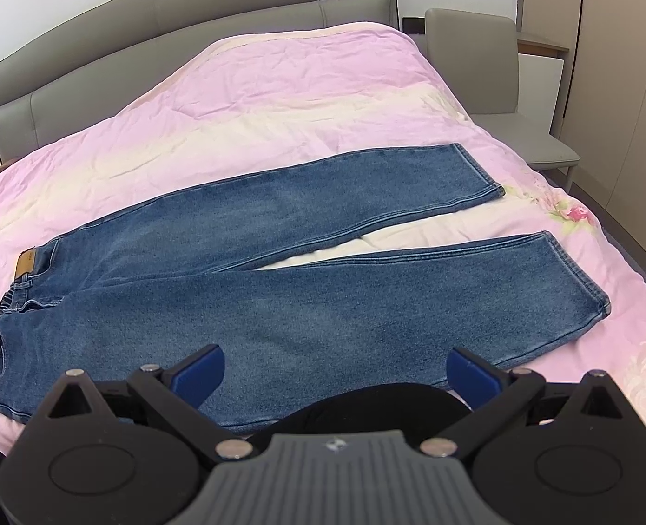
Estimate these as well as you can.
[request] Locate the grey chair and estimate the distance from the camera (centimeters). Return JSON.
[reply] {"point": [495, 69], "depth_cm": 112}
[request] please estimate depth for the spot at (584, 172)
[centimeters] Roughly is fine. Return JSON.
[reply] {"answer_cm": 143}
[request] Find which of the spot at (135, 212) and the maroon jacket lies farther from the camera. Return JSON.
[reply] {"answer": null}
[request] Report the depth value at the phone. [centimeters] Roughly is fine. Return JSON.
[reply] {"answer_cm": null}
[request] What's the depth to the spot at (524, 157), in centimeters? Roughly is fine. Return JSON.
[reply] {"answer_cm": 96}
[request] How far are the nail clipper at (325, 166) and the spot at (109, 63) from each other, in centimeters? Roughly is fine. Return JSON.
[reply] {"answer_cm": null}
